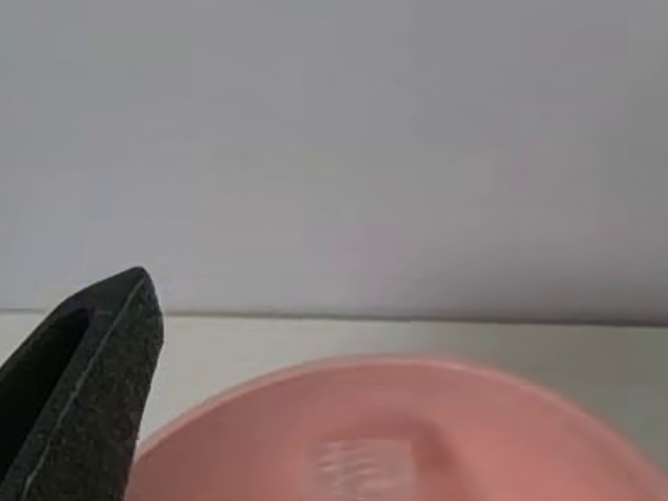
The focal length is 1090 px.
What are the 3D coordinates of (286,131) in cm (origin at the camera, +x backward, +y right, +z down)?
(-29.8, -1.1, -3.1)

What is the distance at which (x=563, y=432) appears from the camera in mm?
249

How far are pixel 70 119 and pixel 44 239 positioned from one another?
2.23 inches

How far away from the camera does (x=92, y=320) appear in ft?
0.368

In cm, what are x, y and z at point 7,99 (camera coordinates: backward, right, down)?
(-30.3, -8.2, -3.8)

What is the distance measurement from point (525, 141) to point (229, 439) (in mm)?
108

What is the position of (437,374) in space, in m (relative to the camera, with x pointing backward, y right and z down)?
(-0.260, 0.025, 0.030)

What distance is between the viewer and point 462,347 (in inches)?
13.67

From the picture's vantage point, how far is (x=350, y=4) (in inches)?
10.33

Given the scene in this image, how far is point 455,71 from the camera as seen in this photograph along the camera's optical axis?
0.896ft

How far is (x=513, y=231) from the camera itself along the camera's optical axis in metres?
0.317

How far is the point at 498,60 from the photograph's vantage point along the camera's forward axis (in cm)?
26.8

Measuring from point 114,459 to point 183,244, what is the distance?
23.3 centimetres

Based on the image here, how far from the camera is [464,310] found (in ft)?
1.150

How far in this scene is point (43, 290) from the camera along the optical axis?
0.371m

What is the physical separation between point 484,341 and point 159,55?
13.4 centimetres
